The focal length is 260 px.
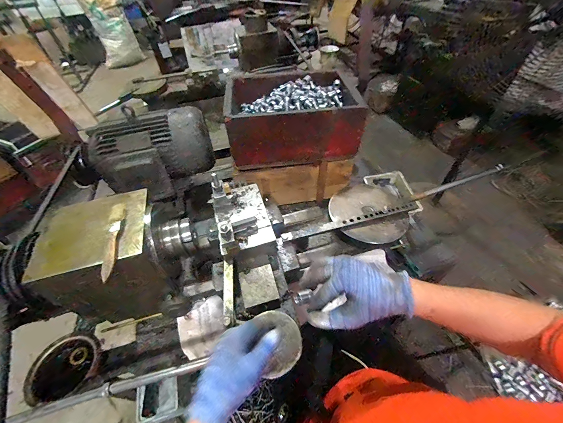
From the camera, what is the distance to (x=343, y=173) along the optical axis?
771mm

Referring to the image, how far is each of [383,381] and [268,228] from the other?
0.362 meters

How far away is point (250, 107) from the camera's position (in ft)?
2.483

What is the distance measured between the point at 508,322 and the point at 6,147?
242.7 centimetres

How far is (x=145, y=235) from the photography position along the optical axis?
1.429 ft

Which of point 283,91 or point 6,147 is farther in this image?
point 6,147

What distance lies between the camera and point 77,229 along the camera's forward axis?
1.408 ft

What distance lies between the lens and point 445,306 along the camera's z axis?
0.328 metres

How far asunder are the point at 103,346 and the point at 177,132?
535mm

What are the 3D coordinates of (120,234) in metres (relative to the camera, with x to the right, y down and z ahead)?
(-0.265, 0.037, 0.425)

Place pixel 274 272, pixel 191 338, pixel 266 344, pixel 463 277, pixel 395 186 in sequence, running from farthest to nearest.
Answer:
pixel 395 186 > pixel 463 277 > pixel 191 338 > pixel 274 272 > pixel 266 344

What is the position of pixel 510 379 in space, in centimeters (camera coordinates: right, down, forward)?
(48.7, 35.6, 54.4)

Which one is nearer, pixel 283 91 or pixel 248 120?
pixel 248 120

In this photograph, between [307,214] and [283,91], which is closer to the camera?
[307,214]

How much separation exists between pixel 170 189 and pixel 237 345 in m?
0.519

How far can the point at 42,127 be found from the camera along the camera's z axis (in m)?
0.811

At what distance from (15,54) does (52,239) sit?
573mm

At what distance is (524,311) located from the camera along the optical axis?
0.318 metres

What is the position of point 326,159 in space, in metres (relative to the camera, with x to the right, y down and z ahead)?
(0.130, -0.150, 0.730)

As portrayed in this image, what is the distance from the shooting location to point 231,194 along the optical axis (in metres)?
0.604

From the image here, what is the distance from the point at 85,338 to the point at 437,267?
0.864 meters

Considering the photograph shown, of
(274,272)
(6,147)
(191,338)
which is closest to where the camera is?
(274,272)

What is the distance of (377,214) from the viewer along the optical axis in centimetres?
61.2
